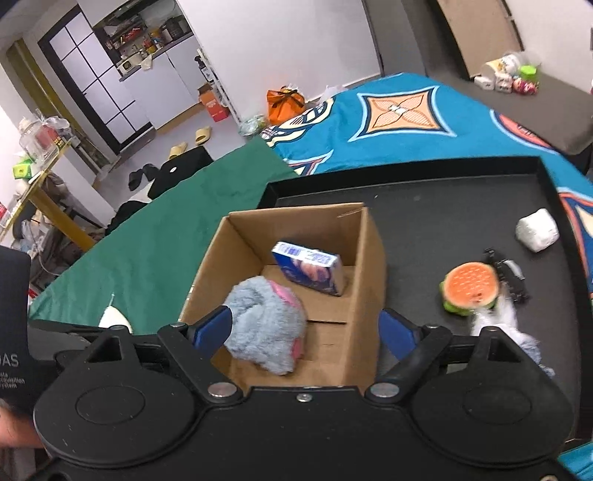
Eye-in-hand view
<question>Estimate how far from the lens point <170, 37> is. Measure in feet. A rough figure will do.</question>
<answer>Around 6 feet.</answer>
<question>Estimate depth: point <88, 224>. Measure in feet. A rough figure will do.</question>
<answer>Around 5 feet.</answer>
<question>distance from camera to point <161, 117> (feet)? A rough figure will do.</question>
<answer>Around 7 feet.</answer>
<question>In this image, is point <117, 152> over 5 feet away from the camera? (yes/no)</question>
<answer>Yes.</answer>
